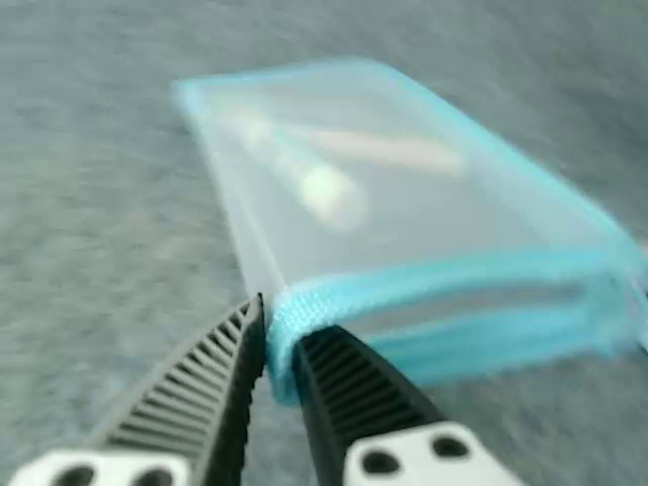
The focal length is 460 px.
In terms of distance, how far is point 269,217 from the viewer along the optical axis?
194 millimetres

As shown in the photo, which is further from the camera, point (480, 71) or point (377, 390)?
point (480, 71)

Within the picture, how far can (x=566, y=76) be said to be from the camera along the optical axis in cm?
25.5

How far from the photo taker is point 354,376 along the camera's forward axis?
0.099 meters

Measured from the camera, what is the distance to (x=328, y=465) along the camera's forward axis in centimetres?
8.2

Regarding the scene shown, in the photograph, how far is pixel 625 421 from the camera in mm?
168

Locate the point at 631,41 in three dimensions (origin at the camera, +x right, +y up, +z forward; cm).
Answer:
(17.8, 11.9, 26.4)

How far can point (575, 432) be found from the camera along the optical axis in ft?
0.549

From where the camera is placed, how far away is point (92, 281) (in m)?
0.221

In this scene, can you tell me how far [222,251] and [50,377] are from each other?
90 mm

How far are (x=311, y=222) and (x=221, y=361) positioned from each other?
0.098 meters

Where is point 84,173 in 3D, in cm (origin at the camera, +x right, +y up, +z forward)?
(-13.6, 4.1, 26.1)

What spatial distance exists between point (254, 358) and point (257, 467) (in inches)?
3.13

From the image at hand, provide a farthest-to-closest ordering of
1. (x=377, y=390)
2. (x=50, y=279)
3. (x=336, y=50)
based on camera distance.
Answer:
(x=336, y=50) > (x=50, y=279) > (x=377, y=390)

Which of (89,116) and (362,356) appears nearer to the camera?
(362,356)

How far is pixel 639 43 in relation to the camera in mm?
261

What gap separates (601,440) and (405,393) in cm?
12.0

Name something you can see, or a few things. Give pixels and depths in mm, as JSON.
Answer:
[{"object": "pouch", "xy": [405, 203], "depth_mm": 203}]
